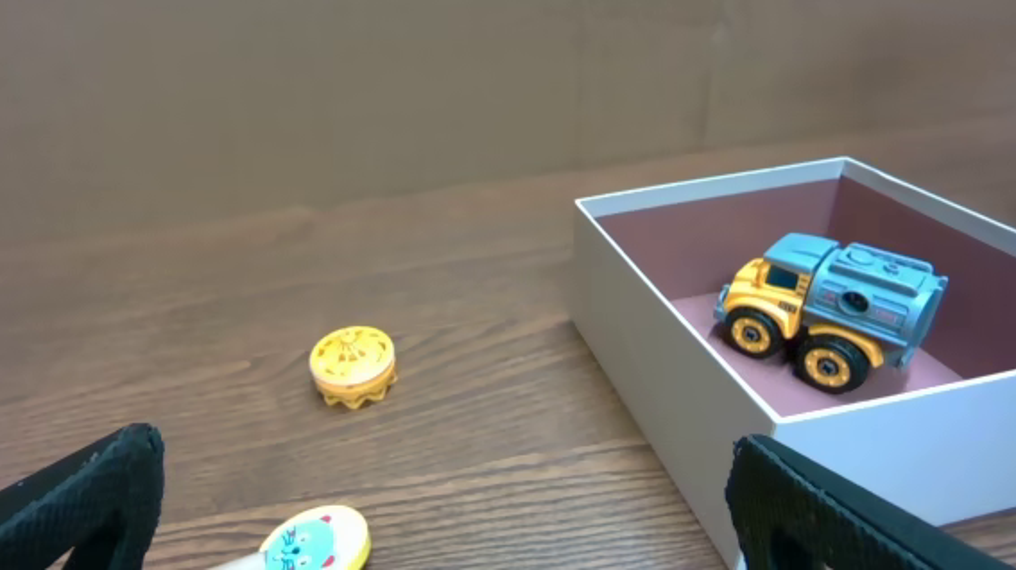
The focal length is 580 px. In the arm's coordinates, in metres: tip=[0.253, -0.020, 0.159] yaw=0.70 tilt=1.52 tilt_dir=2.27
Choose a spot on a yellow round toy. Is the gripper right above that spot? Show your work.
Yellow round toy: pixel (353, 355)
Where the gripper would land: below the image
Error right in the image ≈ -0.066 m
Error up in the image ≈ 0.207 m
Image right, in the arm's axes = (cos(yaw), sin(yaw)) = (cos(0.70), sin(0.70)) = (0.765, 0.644)
Image up, in the arm's axes = (-sin(yaw), cos(yaw)) = (-0.644, 0.765)
Move = error right × image right + error up × image up = -0.066 × (0.765, 0.644) + 0.207 × (-0.644, 0.765) = (-0.184, 0.116) m
New position = tip + move = (0.253, -0.020) + (-0.184, 0.116) = (0.069, 0.096) m
Distance to move = √((-0.184)² + 0.116²) = 0.218 m
Lined up (within 0.02 m)? 0.218 ≥ 0.02, so no
